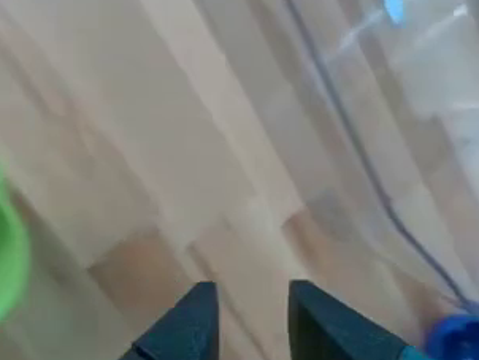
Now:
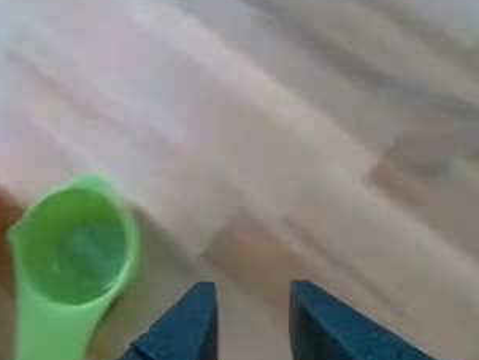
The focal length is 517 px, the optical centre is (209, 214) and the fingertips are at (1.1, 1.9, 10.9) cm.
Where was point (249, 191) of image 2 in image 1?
[165, 206]
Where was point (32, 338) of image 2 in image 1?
out of view
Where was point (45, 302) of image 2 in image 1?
out of view
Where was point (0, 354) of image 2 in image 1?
out of view
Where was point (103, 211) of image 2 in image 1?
out of view
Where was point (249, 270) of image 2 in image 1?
[140, 295]
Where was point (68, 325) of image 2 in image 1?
out of view
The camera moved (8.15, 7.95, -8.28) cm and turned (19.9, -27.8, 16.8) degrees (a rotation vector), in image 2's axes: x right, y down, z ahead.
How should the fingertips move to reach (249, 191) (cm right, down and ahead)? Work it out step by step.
Match in image 1: (165, 206)
Lens distortion: small
With the camera's turn undone = (165, 206) rotated by (-19.9, 27.8, -16.8) degrees = (462, 375)
Shift in x = 462 - 249 = 213 px
Pixels from centre = 462 - 209 = 253 px
Depth = (focal length × move right - pixels from centre × move ahead) / shift = (517 × 8.15 - 253 × (-8.28)) / 213 = (4213.55 - (-2094.84)) / 213 = 6308.39 / 213 = 29.6 cm
Right of the camera = (x - centre x) × depth / focal length = (249 - 209) × 29.6 / 517 = 2.3 cm
Down from the camera = (y - centre y) × depth / focal length = (191 - 214) × 29.6 / 517 = -1.3 cm
Offset = (right, down, depth) - fingertips = (2.3, -1.3, 29.6) - (1.1, 1.9, 10.9) = (1.2, -3.2, 18.7) cm
Is that point where the fingertips would close? no
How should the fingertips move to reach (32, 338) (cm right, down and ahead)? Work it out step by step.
Match in image 1: out of view, so can't triangulate
Depth by eye ≈ 26.6 cm
Right of the camera ≈ -9.2 cm
Down from the camera ≈ 6.5 cm
Offset = (right, down, depth) - fingertips = (-9.2, 6.5, 26.6) - (1.1, 1.9, 10.9) = (-10.3, 4.6, 15.7) cm
Is that point where the fingertips would close? no
